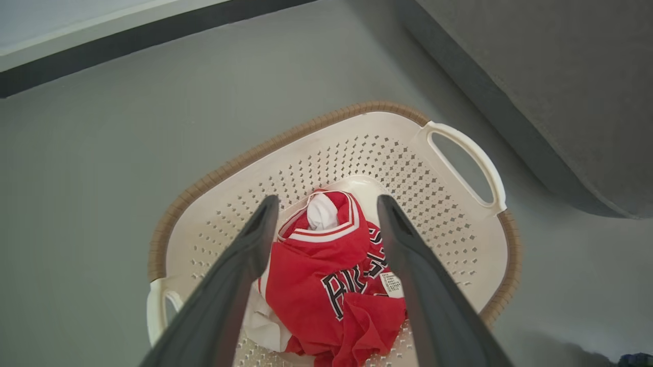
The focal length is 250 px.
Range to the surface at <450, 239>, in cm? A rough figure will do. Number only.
30
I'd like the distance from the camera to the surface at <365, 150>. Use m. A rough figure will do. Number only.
0.33
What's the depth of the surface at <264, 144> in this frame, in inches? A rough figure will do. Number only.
9
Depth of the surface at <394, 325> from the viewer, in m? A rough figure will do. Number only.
0.25
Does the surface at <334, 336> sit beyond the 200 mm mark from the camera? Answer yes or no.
Yes
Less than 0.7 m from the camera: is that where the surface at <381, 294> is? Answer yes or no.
Yes
